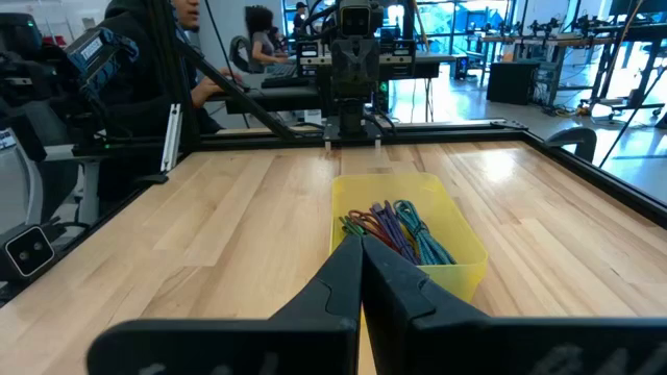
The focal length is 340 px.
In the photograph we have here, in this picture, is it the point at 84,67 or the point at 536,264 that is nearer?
the point at 536,264

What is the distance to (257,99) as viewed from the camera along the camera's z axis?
1039 millimetres

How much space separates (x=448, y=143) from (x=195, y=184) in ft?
1.71

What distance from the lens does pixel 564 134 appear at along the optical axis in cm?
61.9

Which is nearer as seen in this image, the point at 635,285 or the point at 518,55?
the point at 635,285

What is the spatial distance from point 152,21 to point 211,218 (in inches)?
17.05

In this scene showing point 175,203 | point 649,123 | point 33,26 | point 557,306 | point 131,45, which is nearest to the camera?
point 557,306

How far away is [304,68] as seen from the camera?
538 millimetres

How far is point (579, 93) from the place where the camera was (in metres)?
4.59

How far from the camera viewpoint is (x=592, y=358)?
1.40 inches

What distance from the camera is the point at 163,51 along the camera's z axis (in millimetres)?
660

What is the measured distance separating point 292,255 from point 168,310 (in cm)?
13.6

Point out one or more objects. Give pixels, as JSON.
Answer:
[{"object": "person", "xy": [141, 28]}]

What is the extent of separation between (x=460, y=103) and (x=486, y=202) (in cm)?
478.9

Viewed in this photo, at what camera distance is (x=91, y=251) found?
41.2 cm

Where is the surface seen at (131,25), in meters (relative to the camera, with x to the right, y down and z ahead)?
(-0.477, -0.394, 0.795)

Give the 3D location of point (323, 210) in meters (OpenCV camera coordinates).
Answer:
(-0.011, 0.030, 0.481)

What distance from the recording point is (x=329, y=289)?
0.07m
